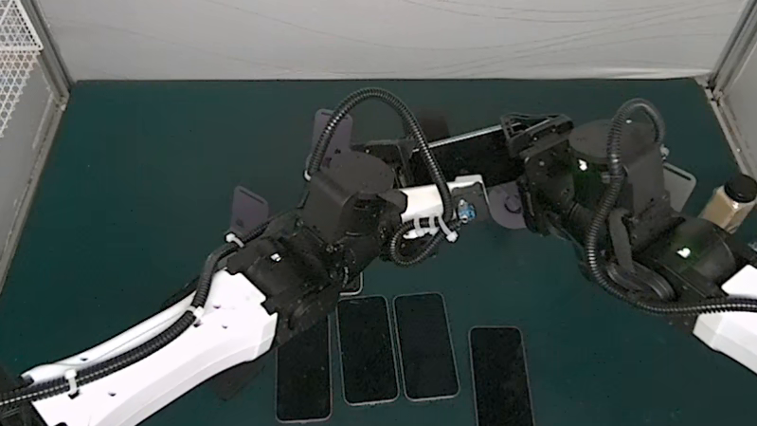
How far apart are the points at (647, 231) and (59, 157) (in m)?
0.937
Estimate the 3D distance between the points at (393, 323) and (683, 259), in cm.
47.9
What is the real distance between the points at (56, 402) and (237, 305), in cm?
14.4
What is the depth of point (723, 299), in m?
0.510
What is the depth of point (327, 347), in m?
0.923
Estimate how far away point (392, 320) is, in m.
0.941
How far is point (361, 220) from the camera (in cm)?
58.9
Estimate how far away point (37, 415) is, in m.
0.436
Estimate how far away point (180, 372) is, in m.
0.492
